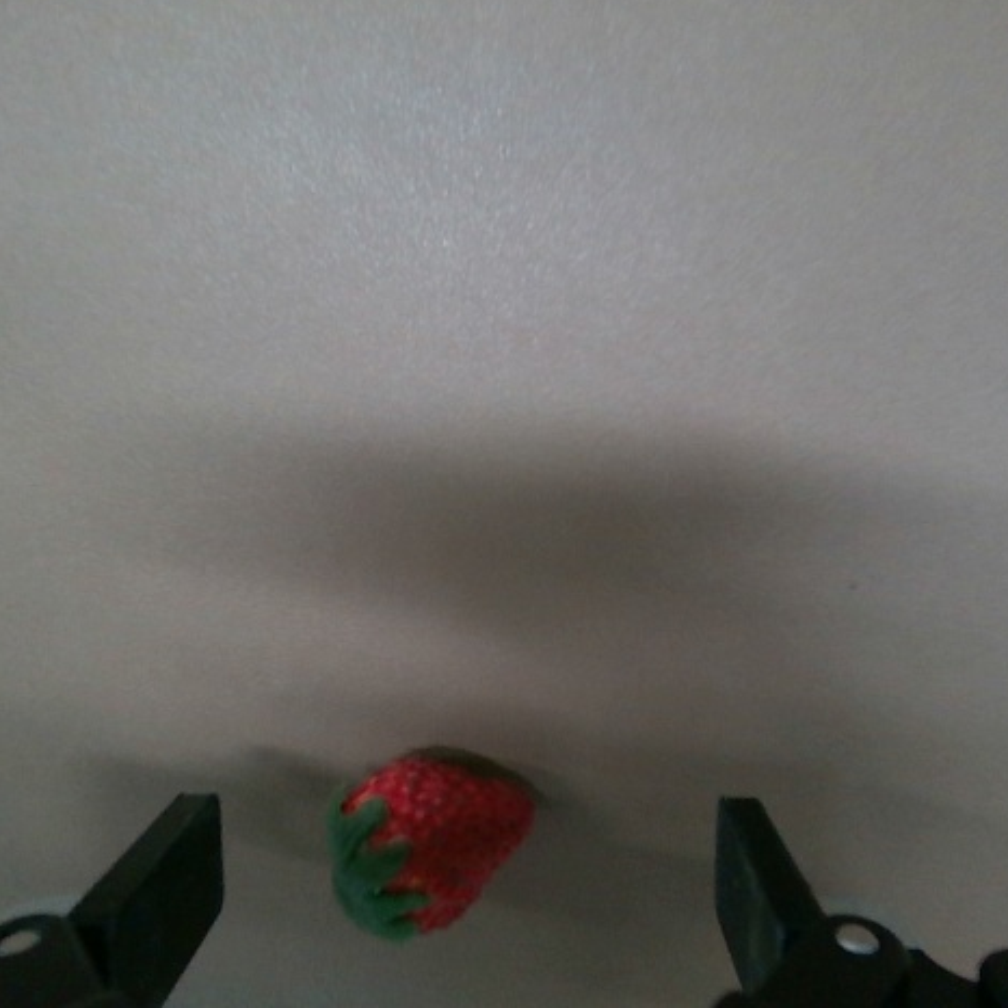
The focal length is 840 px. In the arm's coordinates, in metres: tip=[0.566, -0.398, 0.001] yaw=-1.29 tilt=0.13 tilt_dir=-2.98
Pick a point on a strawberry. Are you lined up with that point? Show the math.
Strawberry: at (422, 833)
Going straight down, the gripper lands at: (471, 814)
Offset right in the picture ≈ -0.008 m
Offset up in the picture ≈ 0.005 m (measured in the arm's xy plane; from this camera angle, the point appears below the landing spot)
Picture right, in the arm's axes = (cos(yaw), sin(yaw)) = (cos(-1.29), sin(-1.29)) = (0.277, -0.961)
Picture up, in the arm's axes = (-sin(yaw), cos(yaw)) = (0.961, 0.277)
Move = offset right × picture right + offset up × picture up = -0.008 × (0.277, -0.961) + 0.005 × (0.961, 0.277) = (0.003, 0.009) m
Goal = tip + move = (0.566, -0.398) + (0.003, 0.009) = (0.569, -0.389) m
Distance to move = √(0.003² + 0.009²) = 0.009 m
Lined up (within 0.02 m)? 0.009 < 0.02, so yes
